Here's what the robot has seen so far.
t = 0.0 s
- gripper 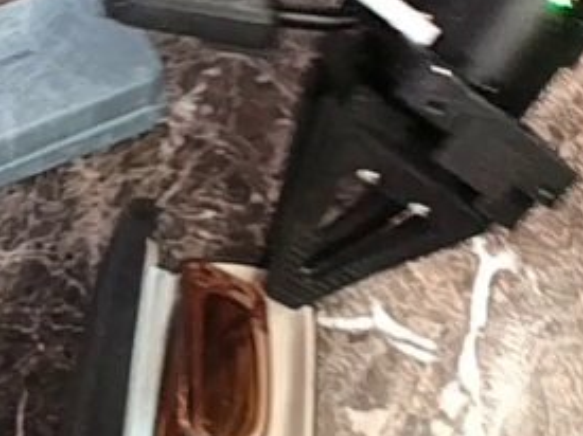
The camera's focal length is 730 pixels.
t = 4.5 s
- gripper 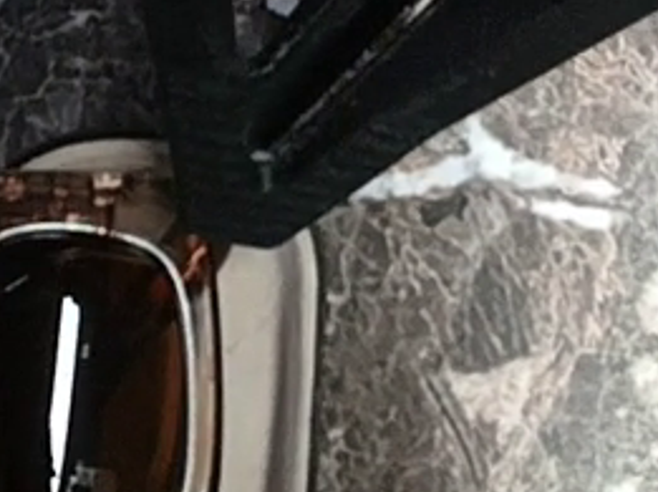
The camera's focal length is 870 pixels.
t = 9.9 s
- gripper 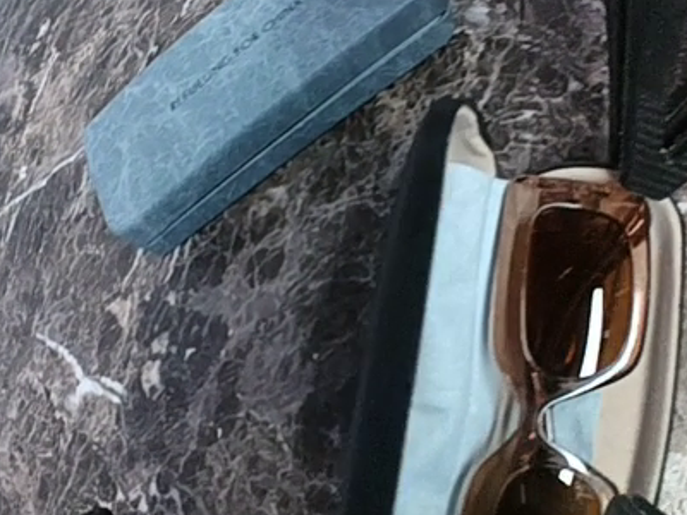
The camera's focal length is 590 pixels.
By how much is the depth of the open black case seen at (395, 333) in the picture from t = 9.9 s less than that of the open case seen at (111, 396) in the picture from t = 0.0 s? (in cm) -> 5.7
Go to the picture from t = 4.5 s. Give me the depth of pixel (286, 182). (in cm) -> 11.7
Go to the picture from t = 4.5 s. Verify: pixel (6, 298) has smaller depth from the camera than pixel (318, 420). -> yes
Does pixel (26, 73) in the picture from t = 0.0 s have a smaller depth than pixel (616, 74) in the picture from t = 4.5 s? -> no
